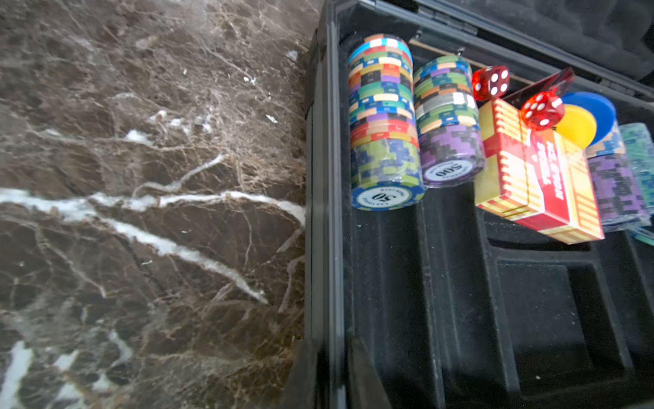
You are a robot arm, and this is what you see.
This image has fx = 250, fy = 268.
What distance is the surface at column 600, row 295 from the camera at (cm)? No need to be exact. Approximately 16 cm.
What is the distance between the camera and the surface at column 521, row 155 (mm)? It's roughly 146 mm from the lens.
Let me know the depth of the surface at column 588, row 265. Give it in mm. Depth: 171 mm.
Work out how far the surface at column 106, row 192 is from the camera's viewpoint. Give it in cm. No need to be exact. It's 12 cm away.
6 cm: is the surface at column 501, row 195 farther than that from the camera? yes
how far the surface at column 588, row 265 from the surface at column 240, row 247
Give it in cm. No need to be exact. Around 23 cm, point to point.
